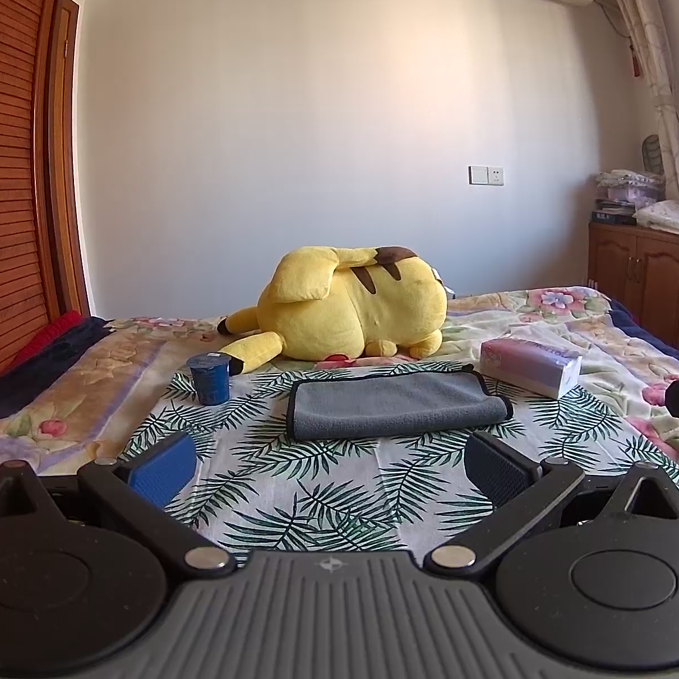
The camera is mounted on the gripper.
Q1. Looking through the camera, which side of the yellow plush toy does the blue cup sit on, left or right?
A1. Left

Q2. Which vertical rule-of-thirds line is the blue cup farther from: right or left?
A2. Right

